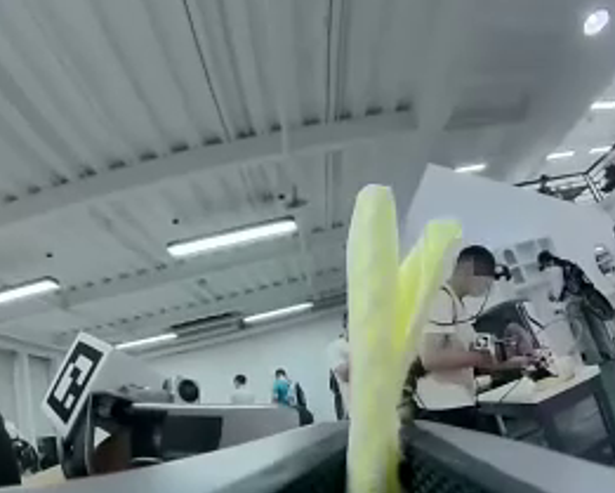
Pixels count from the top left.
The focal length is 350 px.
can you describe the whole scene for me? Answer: it's a big indoor workspace with a pale ridged ceiling and long lights, seen at a tilt. something pale yellow and forked sticks up in the middle, and a person in a light top is working at a table on the right. there are more people in the background and a black and white square marker on the left.
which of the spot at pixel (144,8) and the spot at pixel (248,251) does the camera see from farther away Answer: spot at pixel (248,251)
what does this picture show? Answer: a low, tilted view of a busy indoor workspace, with an upright yellow forked object up close and people working behind it.
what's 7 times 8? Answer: it's 56
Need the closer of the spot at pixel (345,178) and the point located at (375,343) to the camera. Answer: point located at (375,343)
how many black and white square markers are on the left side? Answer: there's one black and white marker on the left.
